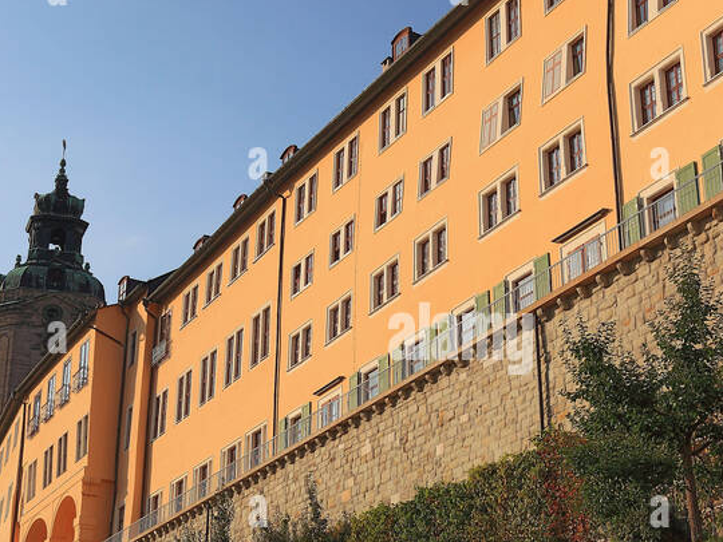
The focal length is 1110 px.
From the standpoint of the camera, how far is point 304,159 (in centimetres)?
4353

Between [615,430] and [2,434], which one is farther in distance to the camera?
[2,434]

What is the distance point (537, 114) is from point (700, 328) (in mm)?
14109

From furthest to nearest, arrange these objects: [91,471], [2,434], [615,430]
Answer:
[2,434], [91,471], [615,430]

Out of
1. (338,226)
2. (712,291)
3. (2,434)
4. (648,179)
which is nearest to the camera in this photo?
(712,291)

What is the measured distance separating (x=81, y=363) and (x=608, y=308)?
3944cm

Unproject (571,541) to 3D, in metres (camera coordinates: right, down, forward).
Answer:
(4.05, 5.23, 20.81)

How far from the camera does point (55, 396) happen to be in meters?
61.0

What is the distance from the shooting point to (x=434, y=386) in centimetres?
2929

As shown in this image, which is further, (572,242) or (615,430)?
(572,242)

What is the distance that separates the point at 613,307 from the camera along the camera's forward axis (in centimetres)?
2387

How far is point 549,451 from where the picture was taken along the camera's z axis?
22537 millimetres

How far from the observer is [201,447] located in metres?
45.4

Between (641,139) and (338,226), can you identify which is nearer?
(641,139)

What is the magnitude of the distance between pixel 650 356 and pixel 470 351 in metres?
10.3

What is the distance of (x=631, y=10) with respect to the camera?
1126 inches

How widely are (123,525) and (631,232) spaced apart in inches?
1350

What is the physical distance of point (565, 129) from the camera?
29276mm

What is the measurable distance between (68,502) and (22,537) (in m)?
8.56

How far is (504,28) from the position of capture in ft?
111

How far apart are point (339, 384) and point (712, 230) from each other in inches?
682

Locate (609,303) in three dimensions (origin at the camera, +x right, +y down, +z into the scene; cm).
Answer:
(545, 70, 2404)

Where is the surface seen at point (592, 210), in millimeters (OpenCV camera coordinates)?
(5664, -1465, 27105)
